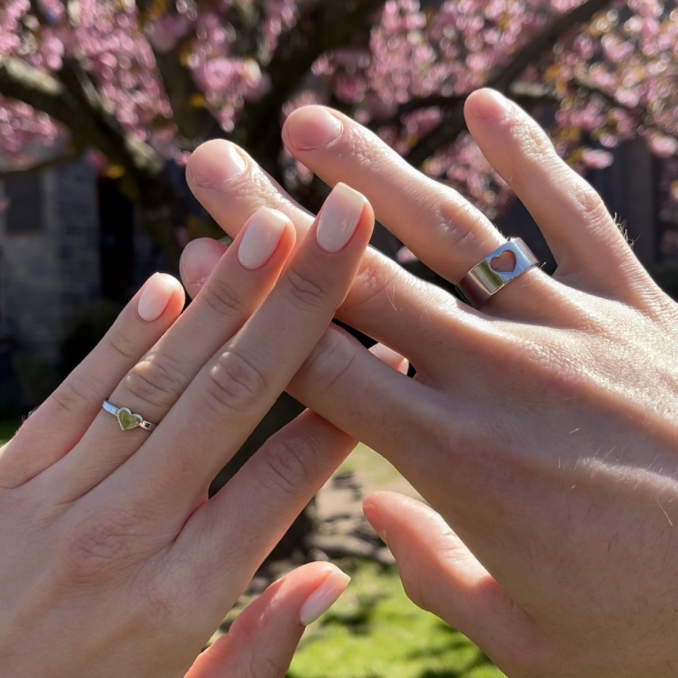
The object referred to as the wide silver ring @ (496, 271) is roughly 22 millimeters long.
